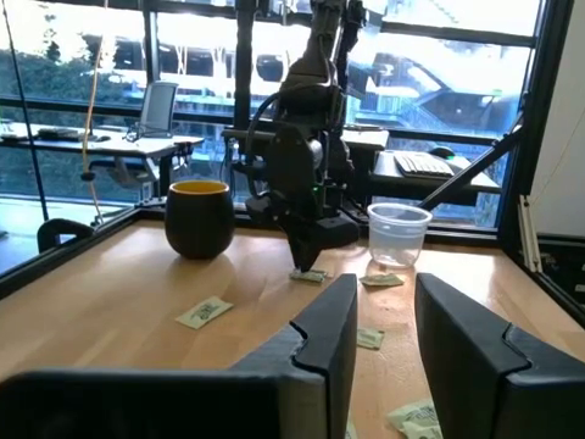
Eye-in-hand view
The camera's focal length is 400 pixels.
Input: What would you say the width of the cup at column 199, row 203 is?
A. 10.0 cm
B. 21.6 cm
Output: A
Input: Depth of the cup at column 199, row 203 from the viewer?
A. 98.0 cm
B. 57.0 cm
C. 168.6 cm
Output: B
